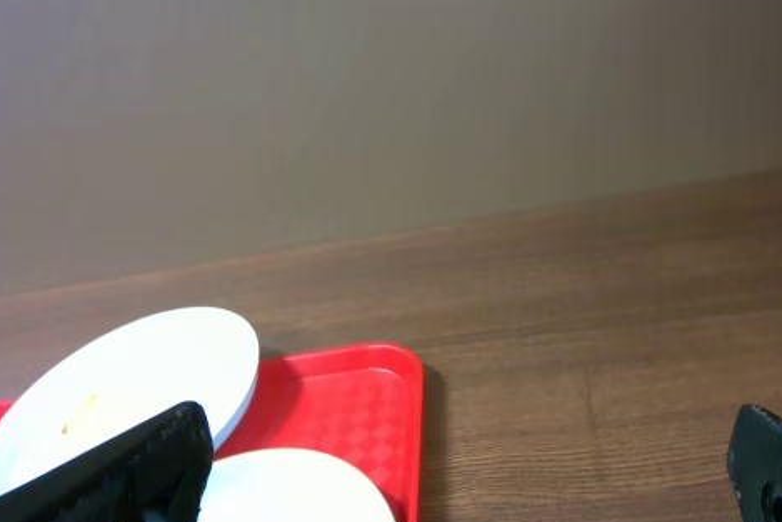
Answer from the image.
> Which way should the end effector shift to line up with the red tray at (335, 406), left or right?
left
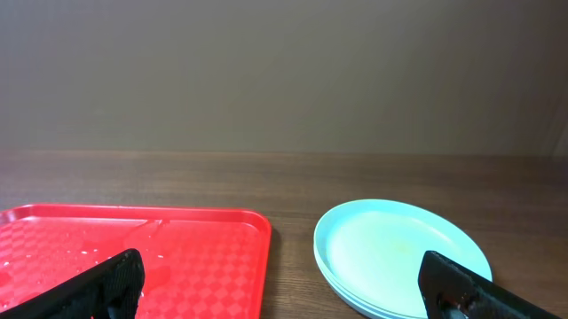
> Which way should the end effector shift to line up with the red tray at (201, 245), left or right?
left
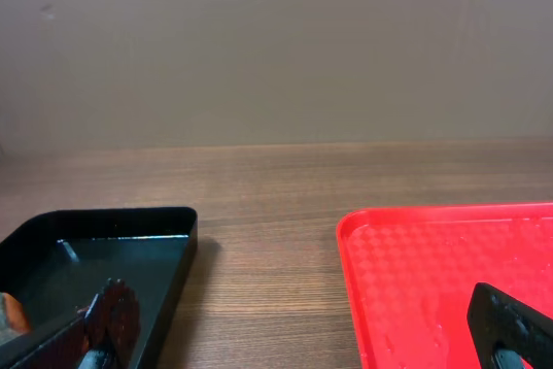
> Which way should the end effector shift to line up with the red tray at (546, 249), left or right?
right
